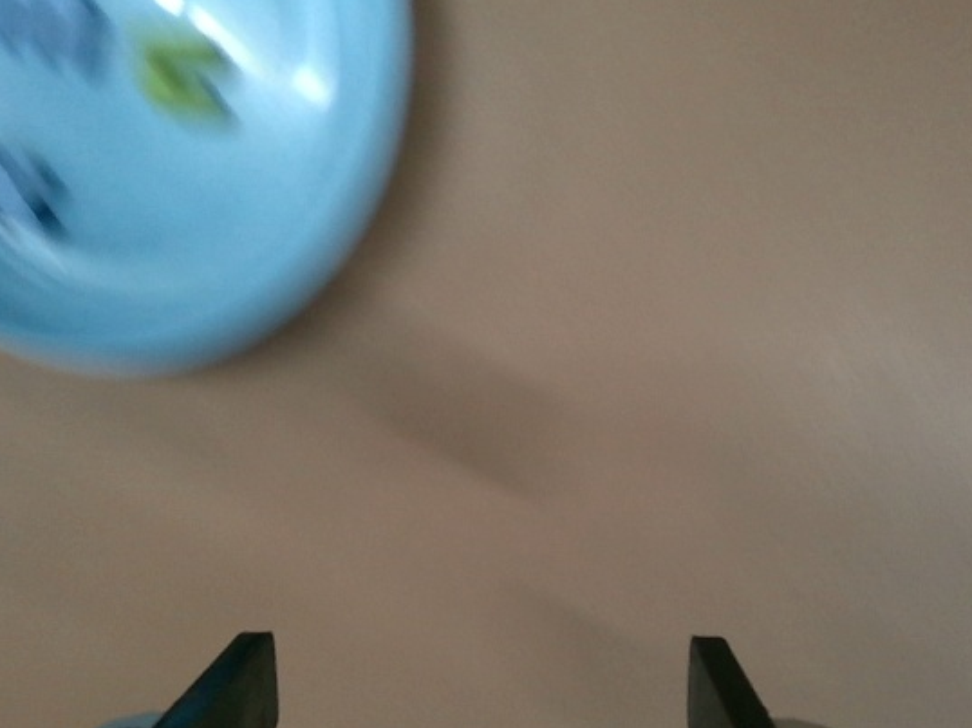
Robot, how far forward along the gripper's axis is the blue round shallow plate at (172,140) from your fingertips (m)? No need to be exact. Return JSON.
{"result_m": 0.07}
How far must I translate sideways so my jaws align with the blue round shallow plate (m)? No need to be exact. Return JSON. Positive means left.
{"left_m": 0.10}
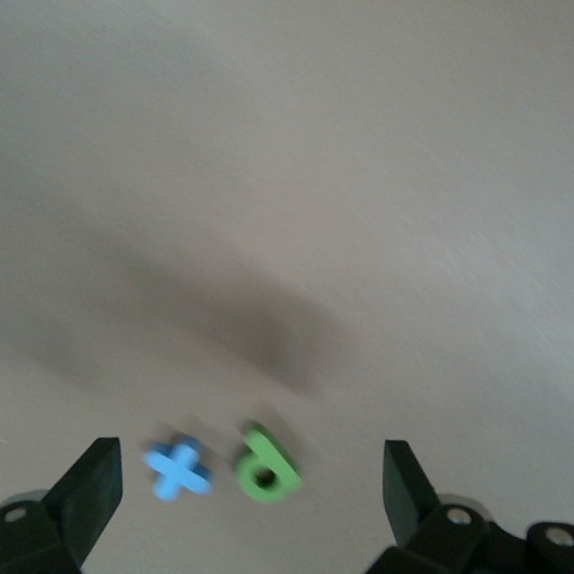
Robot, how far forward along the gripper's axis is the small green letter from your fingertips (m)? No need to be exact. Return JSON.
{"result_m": 0.04}
